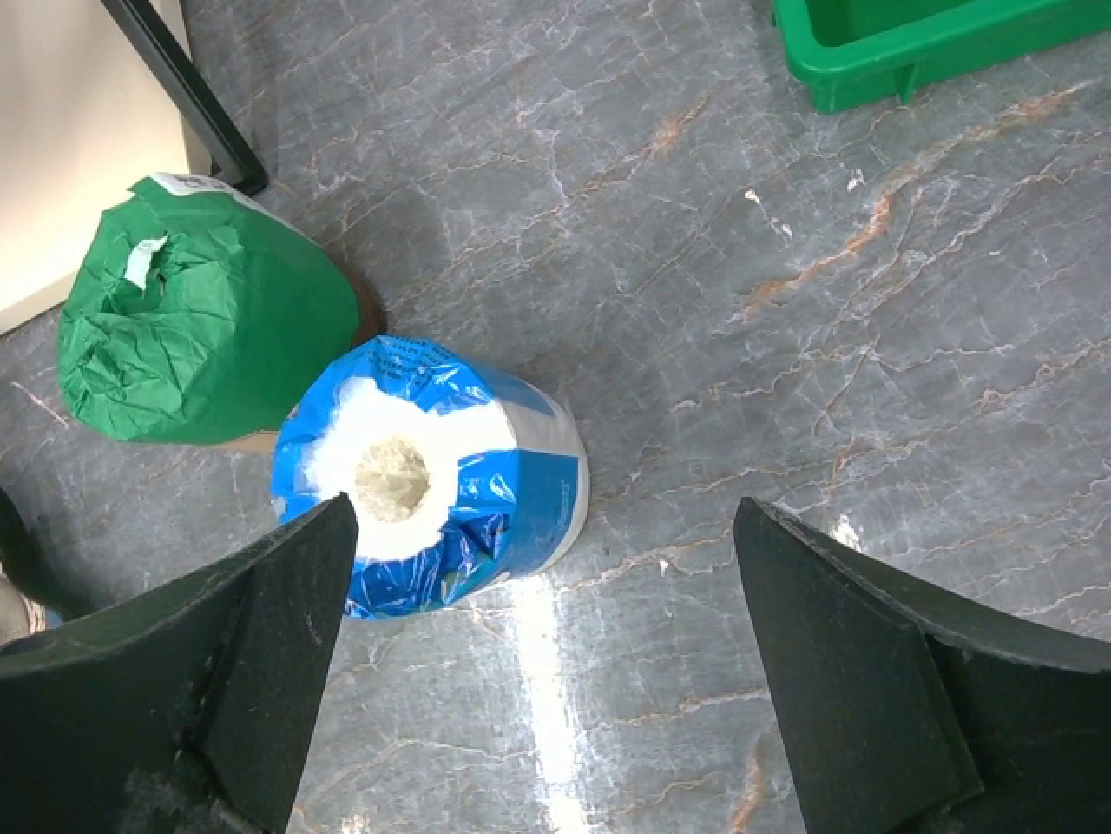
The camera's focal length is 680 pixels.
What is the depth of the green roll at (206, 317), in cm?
30.4
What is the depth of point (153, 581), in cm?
42.9
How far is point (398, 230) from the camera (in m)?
0.398
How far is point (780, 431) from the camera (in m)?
0.320
